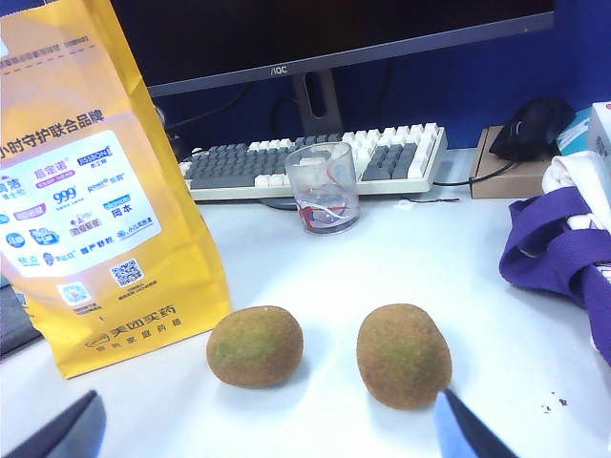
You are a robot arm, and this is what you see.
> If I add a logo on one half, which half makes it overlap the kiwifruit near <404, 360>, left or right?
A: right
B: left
A
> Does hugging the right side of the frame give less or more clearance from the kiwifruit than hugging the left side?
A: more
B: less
B
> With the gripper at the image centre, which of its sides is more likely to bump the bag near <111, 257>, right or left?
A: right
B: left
B
